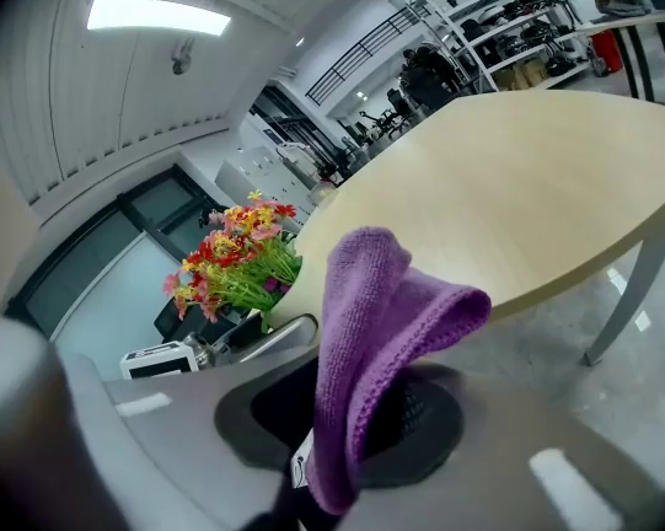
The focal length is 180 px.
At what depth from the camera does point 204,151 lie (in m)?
2.18

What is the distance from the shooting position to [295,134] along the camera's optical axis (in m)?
4.54

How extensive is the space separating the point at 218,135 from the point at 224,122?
36.8cm

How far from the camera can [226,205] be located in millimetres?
2371

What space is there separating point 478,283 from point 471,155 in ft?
0.87

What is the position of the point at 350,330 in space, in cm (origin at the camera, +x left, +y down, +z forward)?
(-0.7, 2.6, 7.4)

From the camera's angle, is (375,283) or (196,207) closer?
(375,283)

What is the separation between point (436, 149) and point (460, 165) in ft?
0.54

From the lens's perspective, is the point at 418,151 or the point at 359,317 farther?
the point at 418,151

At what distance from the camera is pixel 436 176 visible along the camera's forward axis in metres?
0.29

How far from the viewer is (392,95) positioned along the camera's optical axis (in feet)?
12.15

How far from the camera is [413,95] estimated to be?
4.269ft

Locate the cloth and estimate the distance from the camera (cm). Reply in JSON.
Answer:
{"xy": [381, 302], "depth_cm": 7.5}

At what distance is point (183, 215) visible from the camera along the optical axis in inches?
81.00

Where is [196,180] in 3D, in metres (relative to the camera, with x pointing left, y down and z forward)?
(1.943, -1.173, 2.172)

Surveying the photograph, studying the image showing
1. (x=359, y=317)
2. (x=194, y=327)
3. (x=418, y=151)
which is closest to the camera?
(x=359, y=317)

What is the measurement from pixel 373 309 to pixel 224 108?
3.92 metres

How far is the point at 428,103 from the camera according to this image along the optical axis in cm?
128.3
